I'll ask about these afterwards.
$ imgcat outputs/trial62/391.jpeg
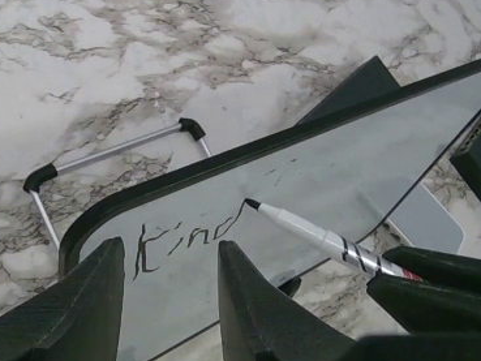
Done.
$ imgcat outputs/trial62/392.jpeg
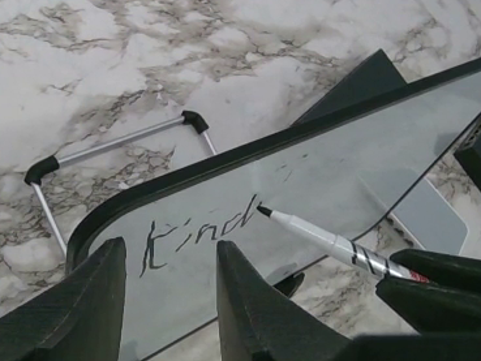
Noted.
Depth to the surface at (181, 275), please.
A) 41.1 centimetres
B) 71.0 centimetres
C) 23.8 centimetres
C) 23.8 centimetres

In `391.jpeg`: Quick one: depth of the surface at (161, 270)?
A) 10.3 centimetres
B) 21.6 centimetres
B) 21.6 centimetres

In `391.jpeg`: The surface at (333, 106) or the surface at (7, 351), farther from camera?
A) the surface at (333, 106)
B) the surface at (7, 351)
A) the surface at (333, 106)

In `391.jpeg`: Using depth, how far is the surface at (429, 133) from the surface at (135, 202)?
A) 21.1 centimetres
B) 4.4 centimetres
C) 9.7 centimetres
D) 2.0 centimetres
A) 21.1 centimetres

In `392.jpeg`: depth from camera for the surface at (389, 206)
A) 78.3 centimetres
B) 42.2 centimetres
B) 42.2 centimetres

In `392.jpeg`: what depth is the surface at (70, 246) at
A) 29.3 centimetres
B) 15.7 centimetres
B) 15.7 centimetres

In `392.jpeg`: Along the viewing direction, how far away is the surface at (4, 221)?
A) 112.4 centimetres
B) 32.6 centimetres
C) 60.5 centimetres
B) 32.6 centimetres

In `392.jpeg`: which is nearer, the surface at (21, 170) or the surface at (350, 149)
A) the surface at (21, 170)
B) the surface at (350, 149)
B) the surface at (350, 149)

